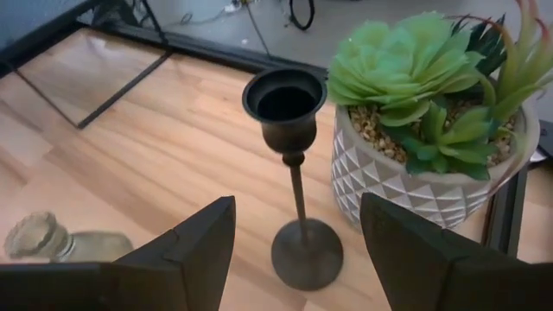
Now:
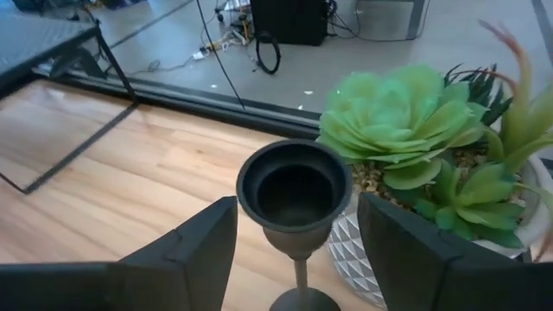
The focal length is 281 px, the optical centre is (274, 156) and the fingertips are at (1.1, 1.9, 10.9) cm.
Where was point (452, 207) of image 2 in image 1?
[436, 145]
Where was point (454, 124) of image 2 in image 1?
[448, 70]
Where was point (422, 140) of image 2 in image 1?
[415, 83]
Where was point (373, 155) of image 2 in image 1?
[371, 95]
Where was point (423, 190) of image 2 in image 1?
[412, 129]
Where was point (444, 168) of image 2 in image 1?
[432, 108]
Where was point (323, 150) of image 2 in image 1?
[311, 74]
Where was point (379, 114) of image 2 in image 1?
[383, 60]
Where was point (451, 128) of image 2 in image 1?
[445, 74]
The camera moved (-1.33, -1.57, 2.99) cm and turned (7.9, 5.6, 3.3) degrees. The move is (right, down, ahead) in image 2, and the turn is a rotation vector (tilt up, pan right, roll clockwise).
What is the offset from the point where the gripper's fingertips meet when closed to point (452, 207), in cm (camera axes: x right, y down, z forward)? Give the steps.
Match in image 1: (436, 145)
Lens distortion: small
Corrected for the turn = (436, 145) rotated by (-7.9, -5.6, -3.3) degrees = (402, 175)
Parallax in x = 402 - 452 = -50 px
Pixels from centre = 402 - 274 = 128 px
Depth = (focal length * move right - pixels from centre * move ahead) / parallax = (281 * (-1.33) - 128 * 2.99) / (-50) = (-373.73 - 382.72) / (-50) = -756.45 / (-50) = 15.1 cm
Right of the camera = (x - centre x) * depth / focal length = (452 - 274) * 15.1 / 281 = 9.6 cm
Down from the camera = (y - centre y) * depth / focal length = (207 - 156) * 15.1 / 281 = 2.7 cm
From the fingertips = (right, down, depth) - fingertips = (9.6, 2.7, 15.1) - (1.1, 1.9, 10.9) = (8.5, 0.8, 4.2) cm
Is that point where the fingertips would close? no
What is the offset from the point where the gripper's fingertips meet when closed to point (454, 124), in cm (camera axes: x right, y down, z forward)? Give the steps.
Match in image 1: (448, 70)
Lens distortion: small
Corrected for the turn = (448, 70) rotated by (-7.9, -5.6, -3.3) degrees = (404, 106)
Parallax in x = 404 - 454 = -50 px
Pixels from centre = 404 - 274 = 130 px
Depth = (focal length * move right - pixels from centre * move ahead) / parallax = (281 * (-1.33) - 130 * 2.99) / (-50) = (-373.73 - 388.7) / (-50) = -762.43 / (-50) = 15.2 cm
Right of the camera = (x - centre x) * depth / focal length = (454 - 274) * 15.2 / 281 = 9.7 cm
Down from the camera = (y - centre y) * depth / focal length = (124 - 156) * 15.2 / 281 = -1.7 cm
From the fingertips = (right, down, depth) - fingertips = (9.7, -1.7, 15.2) - (1.1, 1.9, 10.9) = (8.6, -3.6, 4.3) cm
Is that point where the fingertips would close? no
